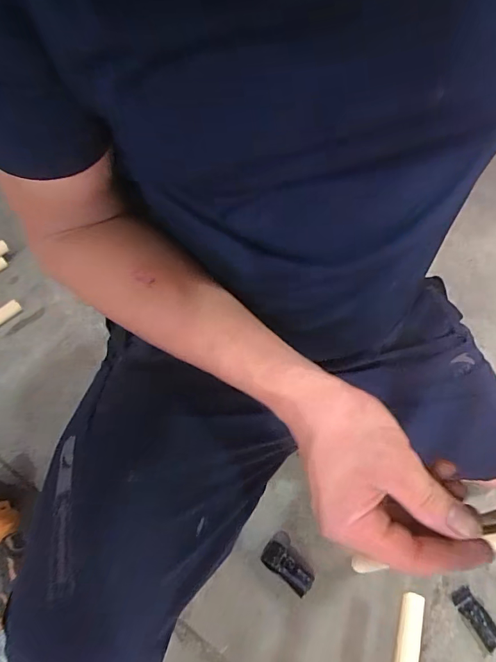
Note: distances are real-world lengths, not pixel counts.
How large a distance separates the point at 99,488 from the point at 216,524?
0.104 meters

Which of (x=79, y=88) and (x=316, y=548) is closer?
(x=79, y=88)

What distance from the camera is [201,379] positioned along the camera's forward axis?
0.399m

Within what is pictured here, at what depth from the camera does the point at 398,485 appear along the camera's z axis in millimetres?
249

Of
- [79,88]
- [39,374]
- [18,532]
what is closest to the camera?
[79,88]

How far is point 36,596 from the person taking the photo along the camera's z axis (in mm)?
293

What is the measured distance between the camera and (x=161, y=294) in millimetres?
319

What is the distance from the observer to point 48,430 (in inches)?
32.03

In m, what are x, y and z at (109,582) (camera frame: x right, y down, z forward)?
(-0.095, 0.172, 0.289)

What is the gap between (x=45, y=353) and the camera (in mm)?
877

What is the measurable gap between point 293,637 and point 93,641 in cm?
46.8

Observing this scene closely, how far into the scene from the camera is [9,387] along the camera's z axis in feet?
2.732

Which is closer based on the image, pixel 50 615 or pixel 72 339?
pixel 50 615

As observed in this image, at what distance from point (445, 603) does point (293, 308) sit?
0.572 metres

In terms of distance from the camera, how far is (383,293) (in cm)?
36.2

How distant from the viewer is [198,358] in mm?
320

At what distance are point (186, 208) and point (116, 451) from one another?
20.1 centimetres

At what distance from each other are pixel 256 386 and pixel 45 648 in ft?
0.713

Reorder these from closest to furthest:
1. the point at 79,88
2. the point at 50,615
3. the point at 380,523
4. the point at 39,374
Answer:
the point at 79,88, the point at 380,523, the point at 50,615, the point at 39,374

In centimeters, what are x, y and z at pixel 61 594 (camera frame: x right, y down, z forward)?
(-12.4, 17.5, 28.1)

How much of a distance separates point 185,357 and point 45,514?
0.522 feet

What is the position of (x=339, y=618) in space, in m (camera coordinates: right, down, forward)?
(0.139, 0.433, 0.638)
